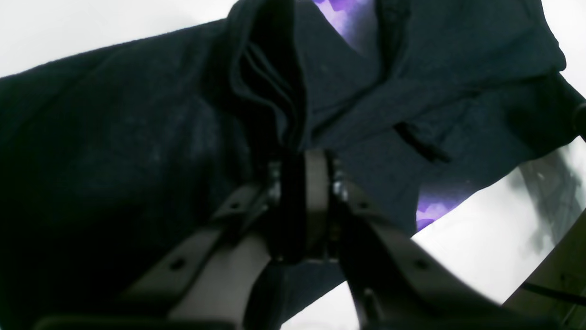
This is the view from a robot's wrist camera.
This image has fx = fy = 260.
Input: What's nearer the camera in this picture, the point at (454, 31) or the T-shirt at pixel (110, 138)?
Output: The T-shirt at pixel (110, 138)
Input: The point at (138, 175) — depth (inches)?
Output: 4.6 inches
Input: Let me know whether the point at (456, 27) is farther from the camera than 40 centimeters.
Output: No
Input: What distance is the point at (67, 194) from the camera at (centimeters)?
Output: 11.6 centimeters
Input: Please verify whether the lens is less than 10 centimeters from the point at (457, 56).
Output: No
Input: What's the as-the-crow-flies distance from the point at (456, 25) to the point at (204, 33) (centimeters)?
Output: 19.2 centimeters
